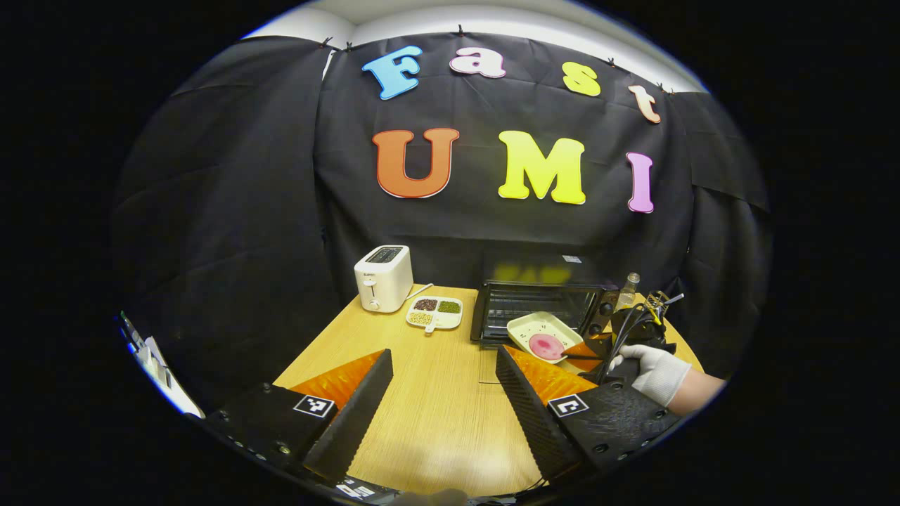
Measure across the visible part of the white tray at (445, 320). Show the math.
Physical size ≈ 14.5 cm
Edges: (407, 312), (461, 317)
Apparent size = sqrt((461 - 407)^2 + (317 - 312)^2) = 54 px
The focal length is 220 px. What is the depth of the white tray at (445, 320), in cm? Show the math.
Distance = focal length * physical size / apparent size = 220 * 14.5 / 54 = 59.1 cm
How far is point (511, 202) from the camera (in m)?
0.725
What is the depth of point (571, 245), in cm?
74.1
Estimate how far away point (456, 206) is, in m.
0.742
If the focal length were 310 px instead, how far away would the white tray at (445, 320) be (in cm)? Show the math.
Distance = focal length * physical size / apparent size = 310 * 14.5 / 54 = 83.2 cm
